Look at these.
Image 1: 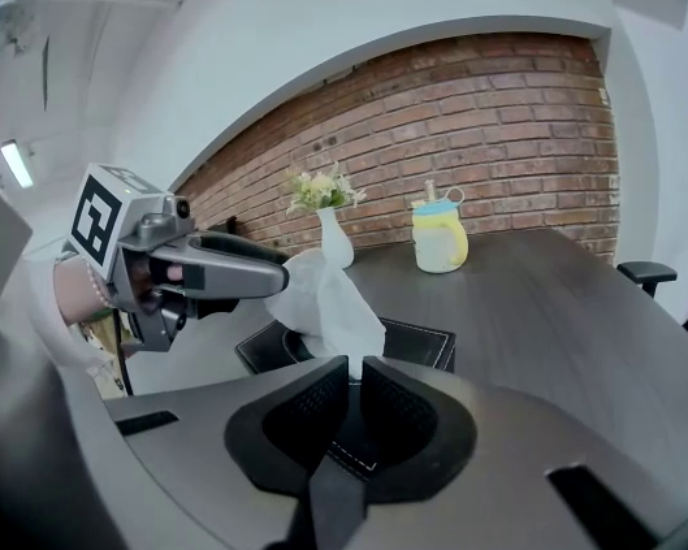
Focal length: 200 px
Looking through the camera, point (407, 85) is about 46.2 centimetres away.
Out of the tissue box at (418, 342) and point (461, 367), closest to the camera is the tissue box at (418, 342).
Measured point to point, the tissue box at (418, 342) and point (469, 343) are 14.3 centimetres apart.
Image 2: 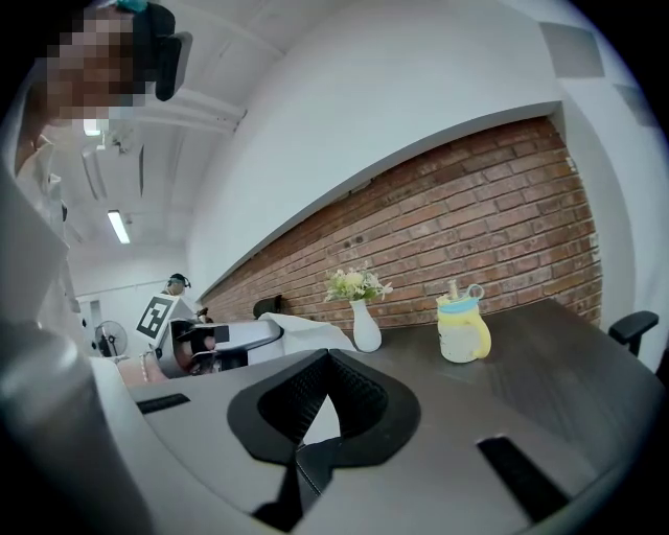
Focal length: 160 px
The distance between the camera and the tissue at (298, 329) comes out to 16.0 centimetres.
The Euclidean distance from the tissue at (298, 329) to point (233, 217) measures 145.4 centimetres.
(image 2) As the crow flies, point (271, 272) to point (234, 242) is 47.2 centimetres.
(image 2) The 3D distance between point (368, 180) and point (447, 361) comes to 72.4 centimetres.
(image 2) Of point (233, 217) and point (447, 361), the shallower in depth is point (447, 361).
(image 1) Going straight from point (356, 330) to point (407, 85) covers 76.9 centimetres.
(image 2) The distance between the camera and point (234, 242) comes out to 126.1 centimetres.
